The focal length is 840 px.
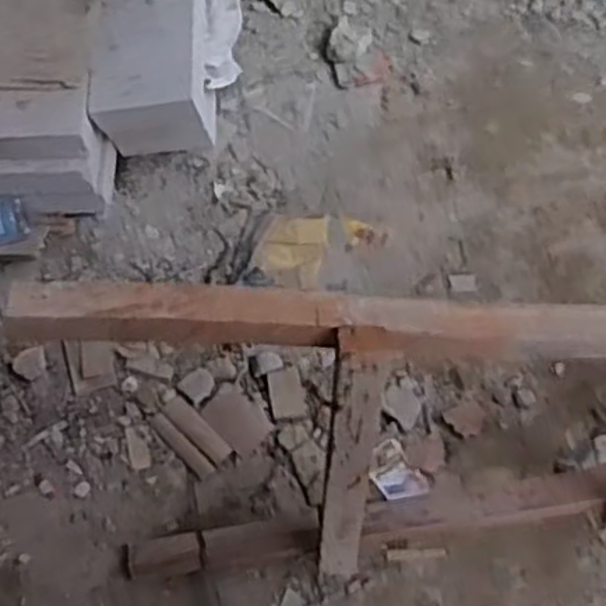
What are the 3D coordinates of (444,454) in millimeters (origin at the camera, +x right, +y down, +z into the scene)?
(251, 269, 1511)

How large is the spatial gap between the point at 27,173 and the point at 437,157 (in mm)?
793

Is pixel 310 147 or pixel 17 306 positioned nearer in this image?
pixel 17 306

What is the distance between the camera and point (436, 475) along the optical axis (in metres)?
1.495

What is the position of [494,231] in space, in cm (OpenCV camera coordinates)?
(36.7, -13.7, 164.1)

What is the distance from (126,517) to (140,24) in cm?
90.1

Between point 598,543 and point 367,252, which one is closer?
point 598,543

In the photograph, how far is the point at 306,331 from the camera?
0.974 meters

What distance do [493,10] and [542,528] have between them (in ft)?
3.481

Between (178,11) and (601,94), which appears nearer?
(178,11)

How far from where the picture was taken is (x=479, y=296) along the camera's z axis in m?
1.619

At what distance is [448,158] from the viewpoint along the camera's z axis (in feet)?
5.522

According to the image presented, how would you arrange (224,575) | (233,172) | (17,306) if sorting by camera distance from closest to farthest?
(17,306) < (224,575) < (233,172)

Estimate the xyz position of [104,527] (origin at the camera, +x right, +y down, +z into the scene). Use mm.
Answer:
(-347, 391, 1444)

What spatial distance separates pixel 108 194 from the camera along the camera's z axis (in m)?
1.664

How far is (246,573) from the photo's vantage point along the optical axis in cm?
140.2

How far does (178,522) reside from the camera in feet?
4.718

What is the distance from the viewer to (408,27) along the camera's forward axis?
1.781 m

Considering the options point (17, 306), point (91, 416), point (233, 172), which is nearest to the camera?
point (17, 306)

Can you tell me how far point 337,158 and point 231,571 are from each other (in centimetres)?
81.6

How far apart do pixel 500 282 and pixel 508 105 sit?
1.283 ft

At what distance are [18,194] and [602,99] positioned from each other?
1.188 m

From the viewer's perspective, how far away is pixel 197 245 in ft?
5.439
